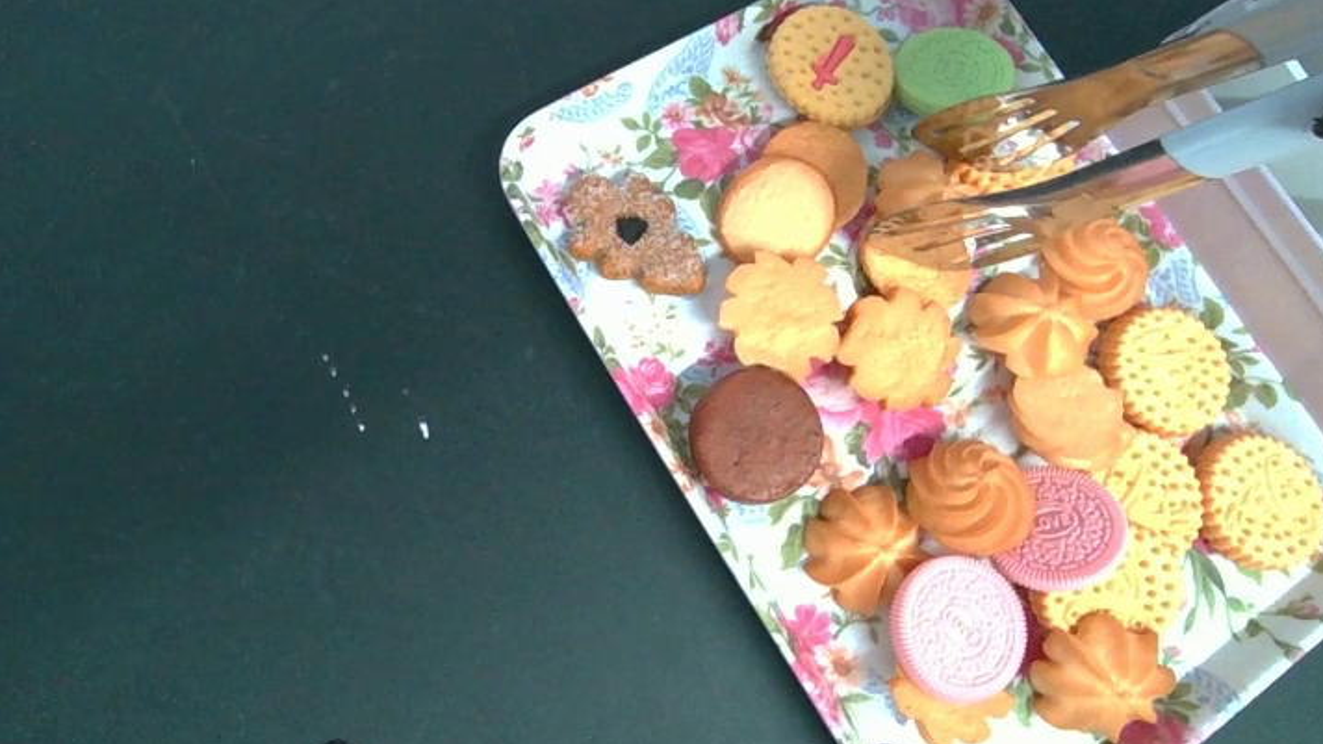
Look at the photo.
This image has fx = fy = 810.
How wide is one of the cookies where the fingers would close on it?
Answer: Roughly 4.0 centimeters.
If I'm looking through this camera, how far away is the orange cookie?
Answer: Roughly 28.8 centimeters.
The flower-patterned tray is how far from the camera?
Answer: Roughly 28.2 centimeters.
